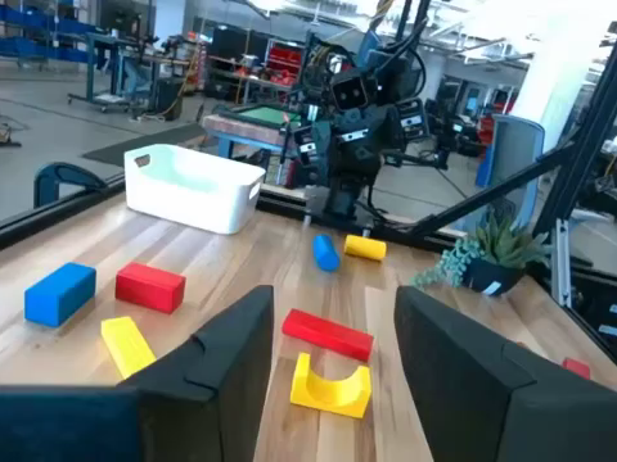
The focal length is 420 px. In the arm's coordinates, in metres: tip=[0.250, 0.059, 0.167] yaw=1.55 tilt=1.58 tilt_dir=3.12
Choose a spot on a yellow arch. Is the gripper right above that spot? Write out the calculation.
Yellow arch: pixel (329, 386)
Going straight down, the gripper lands: below the image
Offset right in the image: about 0.049 m
Offset up in the image: about 0.189 m
Image right, in the arm's axes = (cos(yaw), sin(yaw)) = (cos(1.55), sin(1.55)) = (0.021, 1.000)
Image up, in the arm's axes = (-sin(yaw), cos(yaw)) = (-1.000, 0.021)
Move = offset right * image right + offset up * image up = 0.049 * (0.021, 1.000) + 0.189 * (-1.000, 0.021) = (-0.188, 0.053) m
New position = tip + move = (0.250, 0.059) + (-0.188, 0.053) = (0.062, 0.112) m
Distance to move = sqrt((-0.188)^2 + 0.053^2) = 0.195 m
Lined up (within 0.02 m)? 0.195 >= 0.02, so no
